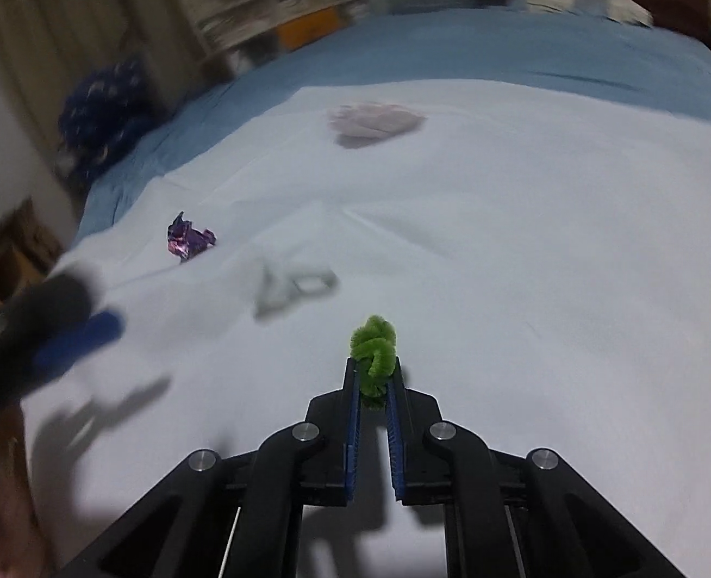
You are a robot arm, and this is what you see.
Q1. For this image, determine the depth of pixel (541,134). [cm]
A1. Looks like 21.9 cm.

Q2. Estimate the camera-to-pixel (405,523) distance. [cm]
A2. Roughly 8.9 cm from the viewpoint.

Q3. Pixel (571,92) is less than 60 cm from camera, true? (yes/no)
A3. Yes

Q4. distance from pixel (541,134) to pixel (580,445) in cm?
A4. Looks like 23.6 cm.

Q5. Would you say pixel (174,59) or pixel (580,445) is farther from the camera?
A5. Pixel (174,59) lies farther out.

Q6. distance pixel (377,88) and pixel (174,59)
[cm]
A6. About 214.0 cm, straight-line.

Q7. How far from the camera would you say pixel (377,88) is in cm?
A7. I'd say 42.3 cm.

